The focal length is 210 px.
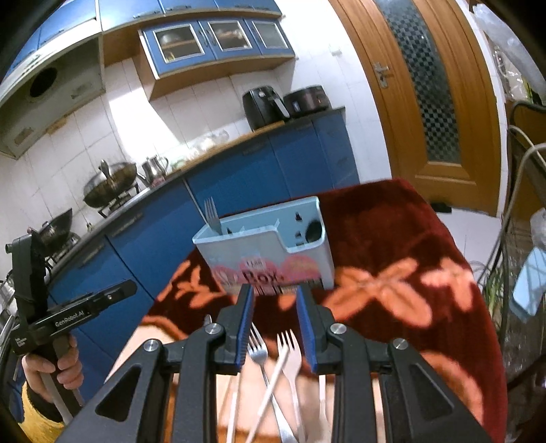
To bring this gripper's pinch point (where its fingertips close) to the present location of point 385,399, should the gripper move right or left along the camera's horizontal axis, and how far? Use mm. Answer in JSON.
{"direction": "right", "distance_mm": 41}

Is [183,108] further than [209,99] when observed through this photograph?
No

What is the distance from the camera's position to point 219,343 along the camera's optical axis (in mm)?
75

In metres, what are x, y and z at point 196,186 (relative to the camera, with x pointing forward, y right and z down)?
(0.786, -0.309, -0.203)

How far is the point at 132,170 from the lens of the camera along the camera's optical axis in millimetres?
756

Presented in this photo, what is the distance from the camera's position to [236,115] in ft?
4.35

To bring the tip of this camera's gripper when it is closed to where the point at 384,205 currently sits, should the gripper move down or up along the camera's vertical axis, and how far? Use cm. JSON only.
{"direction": "up", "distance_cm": 9.8}

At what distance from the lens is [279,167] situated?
1035 millimetres

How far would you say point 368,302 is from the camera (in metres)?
0.23

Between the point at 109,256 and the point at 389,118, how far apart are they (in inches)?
66.94

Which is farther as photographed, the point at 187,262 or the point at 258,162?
the point at 258,162

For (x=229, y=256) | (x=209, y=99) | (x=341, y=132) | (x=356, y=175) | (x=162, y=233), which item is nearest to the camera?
(x=229, y=256)

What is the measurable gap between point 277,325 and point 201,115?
139.0cm

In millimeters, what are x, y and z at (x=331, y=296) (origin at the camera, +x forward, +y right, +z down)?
(260, 76, 79)

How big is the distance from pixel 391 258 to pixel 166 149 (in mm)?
1288

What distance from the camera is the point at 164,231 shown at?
2.410ft

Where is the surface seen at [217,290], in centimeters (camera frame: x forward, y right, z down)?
(39.3, -11.1, 10.6)

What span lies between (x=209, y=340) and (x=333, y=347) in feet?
0.16

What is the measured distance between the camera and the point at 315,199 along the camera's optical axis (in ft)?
0.90

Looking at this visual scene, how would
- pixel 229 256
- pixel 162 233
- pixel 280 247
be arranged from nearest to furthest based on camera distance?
pixel 280 247, pixel 229 256, pixel 162 233

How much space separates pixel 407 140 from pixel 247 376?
1.51m

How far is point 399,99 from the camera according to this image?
3.079ft

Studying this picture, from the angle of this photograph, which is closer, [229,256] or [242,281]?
[229,256]

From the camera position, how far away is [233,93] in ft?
4.15

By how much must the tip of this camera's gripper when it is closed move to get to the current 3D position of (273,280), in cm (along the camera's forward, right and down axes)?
(16.2, -0.1, 2.6)

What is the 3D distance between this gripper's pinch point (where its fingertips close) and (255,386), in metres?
0.14

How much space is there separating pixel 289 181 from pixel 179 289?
0.84 meters
